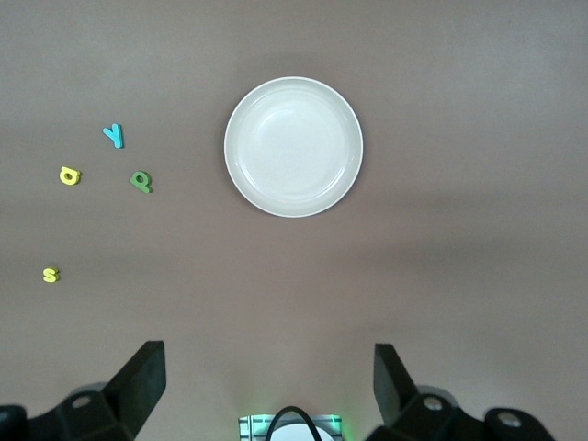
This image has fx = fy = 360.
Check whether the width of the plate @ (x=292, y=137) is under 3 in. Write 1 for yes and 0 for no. 0
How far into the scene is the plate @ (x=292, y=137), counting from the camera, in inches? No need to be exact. About 20 in.
